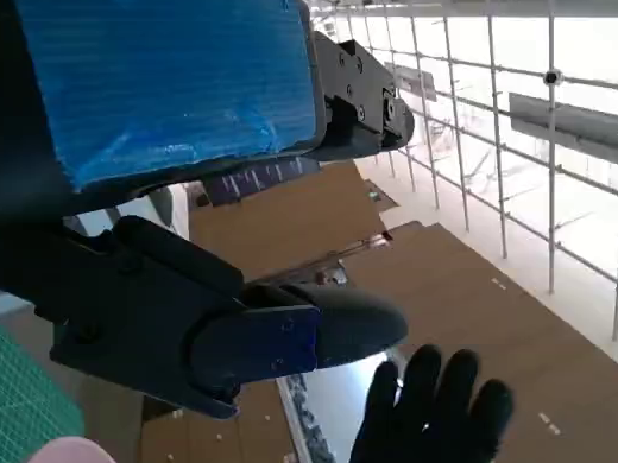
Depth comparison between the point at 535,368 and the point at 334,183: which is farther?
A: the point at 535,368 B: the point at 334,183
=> B
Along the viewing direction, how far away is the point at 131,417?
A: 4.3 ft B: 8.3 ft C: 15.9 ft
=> B
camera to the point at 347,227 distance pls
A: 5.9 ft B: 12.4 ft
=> B
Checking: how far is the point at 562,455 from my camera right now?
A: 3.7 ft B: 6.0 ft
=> B
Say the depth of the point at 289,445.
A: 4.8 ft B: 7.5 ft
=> B
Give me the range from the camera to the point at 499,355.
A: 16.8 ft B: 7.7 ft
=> B
